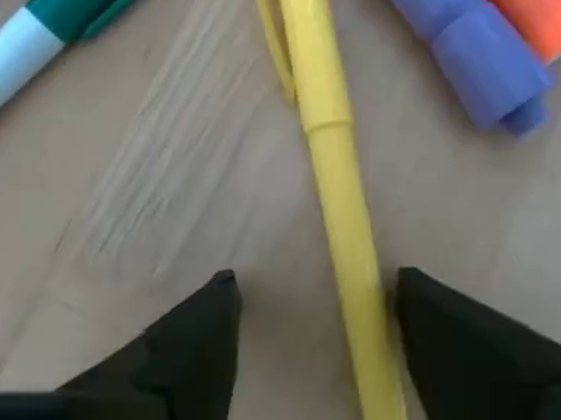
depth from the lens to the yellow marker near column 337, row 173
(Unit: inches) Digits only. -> 3.9
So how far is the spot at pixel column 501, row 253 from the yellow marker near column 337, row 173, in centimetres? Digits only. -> 3.9
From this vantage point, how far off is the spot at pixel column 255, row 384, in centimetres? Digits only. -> 10.3
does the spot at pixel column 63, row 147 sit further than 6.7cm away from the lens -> yes
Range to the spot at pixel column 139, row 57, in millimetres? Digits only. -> 105
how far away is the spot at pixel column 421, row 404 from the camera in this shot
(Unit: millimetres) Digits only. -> 103
